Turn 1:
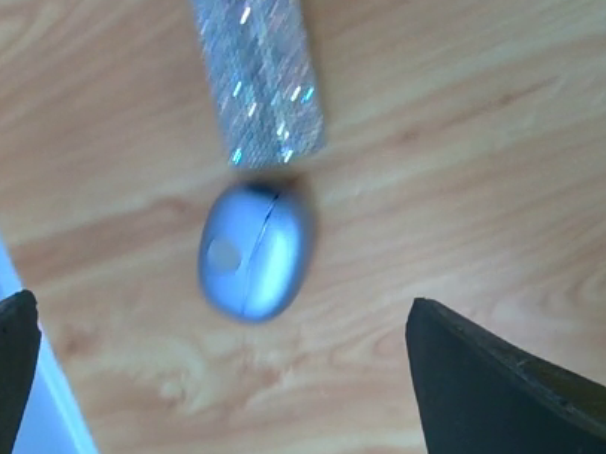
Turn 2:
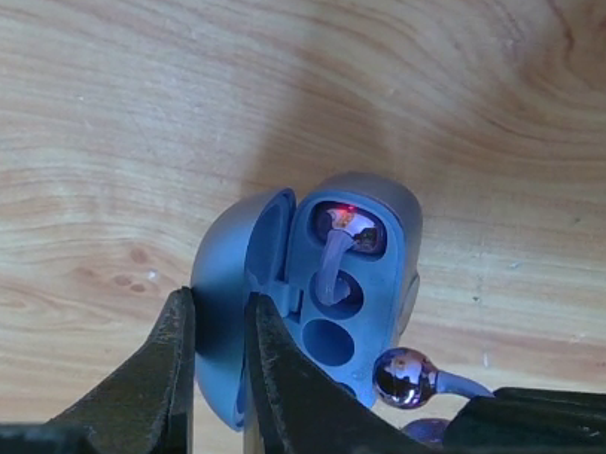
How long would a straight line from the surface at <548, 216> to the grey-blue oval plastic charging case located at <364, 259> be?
About 6.6 cm.
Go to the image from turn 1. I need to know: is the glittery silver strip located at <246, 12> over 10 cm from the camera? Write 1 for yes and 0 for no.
1
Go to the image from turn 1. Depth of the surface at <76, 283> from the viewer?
About 33.1 cm.
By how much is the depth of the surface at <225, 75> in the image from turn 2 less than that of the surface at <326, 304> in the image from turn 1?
12.7 cm.
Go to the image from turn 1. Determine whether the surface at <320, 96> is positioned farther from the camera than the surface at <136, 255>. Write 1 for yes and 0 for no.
0
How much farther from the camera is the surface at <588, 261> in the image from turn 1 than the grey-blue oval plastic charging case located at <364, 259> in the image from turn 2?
11.6 cm.
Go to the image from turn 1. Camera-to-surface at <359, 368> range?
About 29.7 cm.
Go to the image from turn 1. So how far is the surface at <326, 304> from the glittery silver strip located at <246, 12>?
About 13.2 cm.
